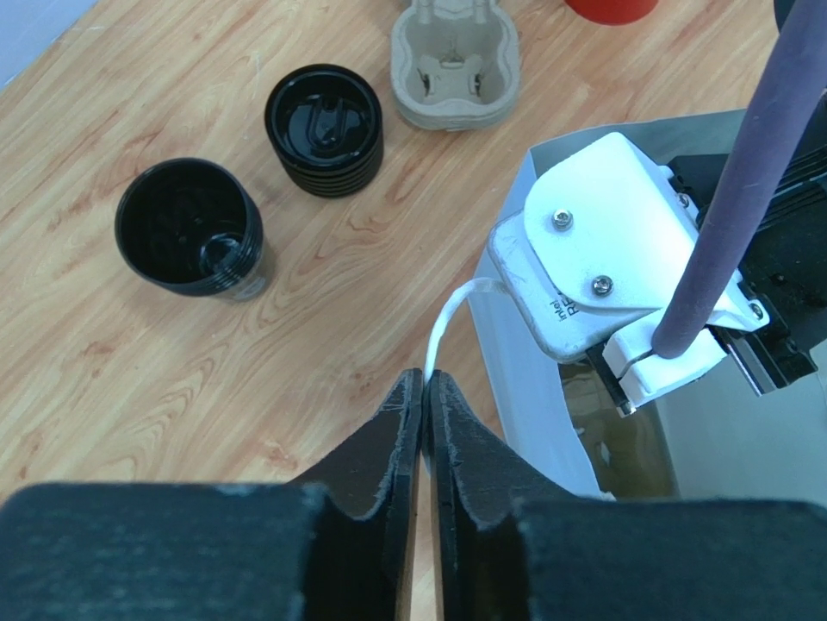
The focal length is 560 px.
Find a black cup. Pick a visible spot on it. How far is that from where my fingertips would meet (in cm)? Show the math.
Where the fingertips would meet: at (425, 387), depth ≈ 14.9 cm
Black cup: at (189, 225), depth ≈ 42.4 cm
Ahead = object depth − fingertip depth = 42.4 − 14.9 = 27.5 cm
Right of the fingertips ≈ -18.1 cm
Down from the fingertips ≈ -8.8 cm
Straight-line distance = √(ahead² + right² + down²) = √(27.5² + (-18.1)² + (-8.8)²) = 34.1 cm
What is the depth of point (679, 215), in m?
0.153
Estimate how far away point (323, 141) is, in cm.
44.4
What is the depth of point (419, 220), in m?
0.498
